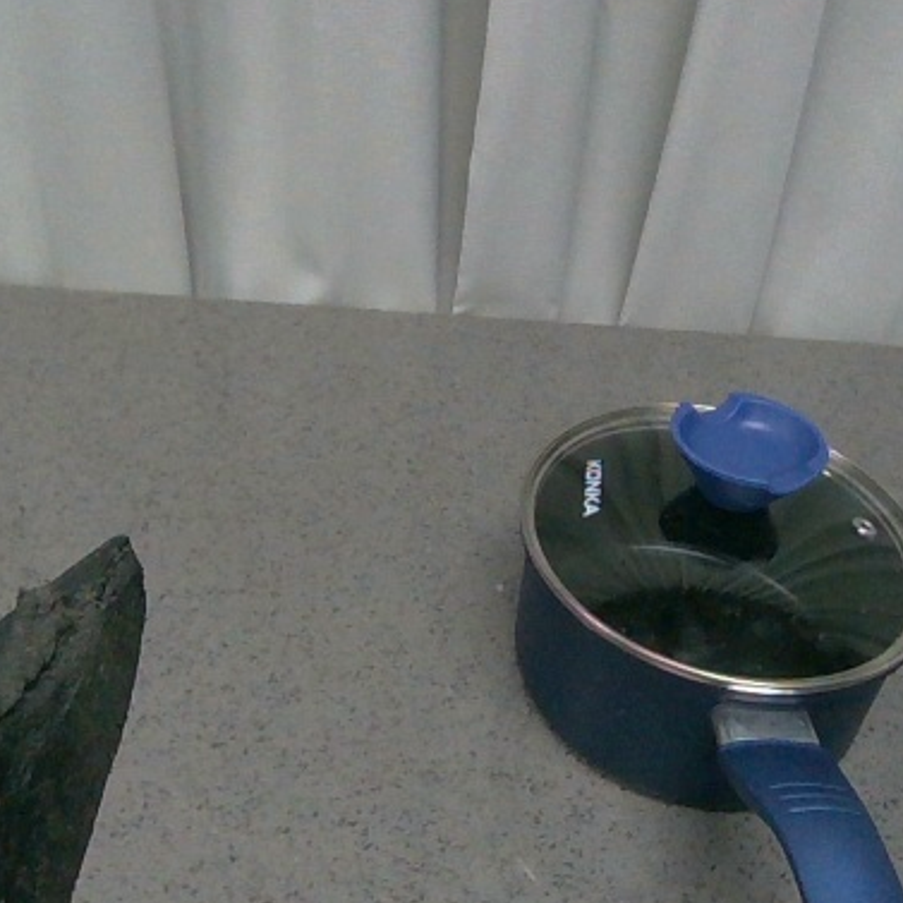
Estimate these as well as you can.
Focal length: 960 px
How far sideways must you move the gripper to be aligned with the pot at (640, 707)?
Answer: right: 0.062 meters
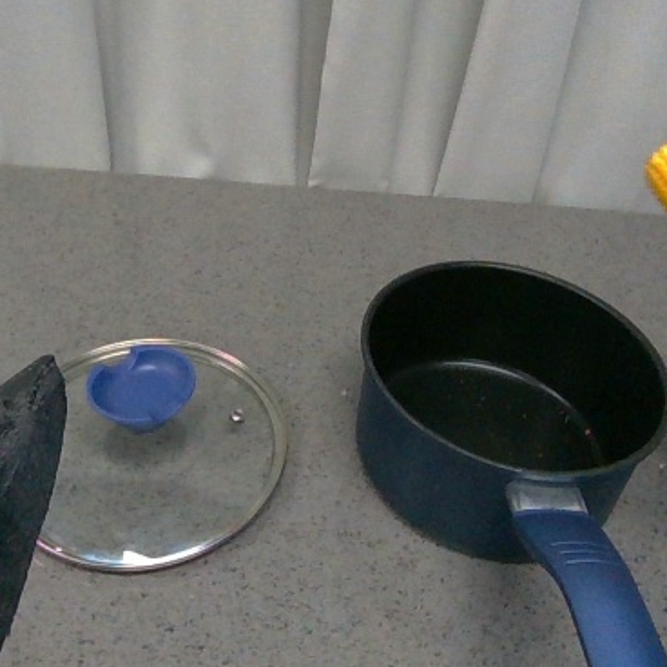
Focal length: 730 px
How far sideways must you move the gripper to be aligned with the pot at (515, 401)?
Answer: right: 0.137 meters
